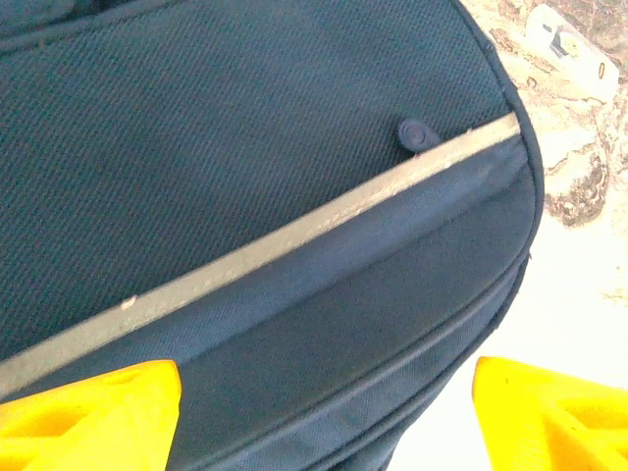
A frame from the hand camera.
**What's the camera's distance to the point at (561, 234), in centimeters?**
Approximately 38.5 centimeters

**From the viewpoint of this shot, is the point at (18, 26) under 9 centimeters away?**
No

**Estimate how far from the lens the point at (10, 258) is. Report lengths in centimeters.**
Approximately 12.2 centimeters

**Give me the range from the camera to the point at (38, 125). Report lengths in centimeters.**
Approximately 13.0 centimeters

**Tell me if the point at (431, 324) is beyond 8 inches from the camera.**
No

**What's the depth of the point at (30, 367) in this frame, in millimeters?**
Approximately 117 millimeters

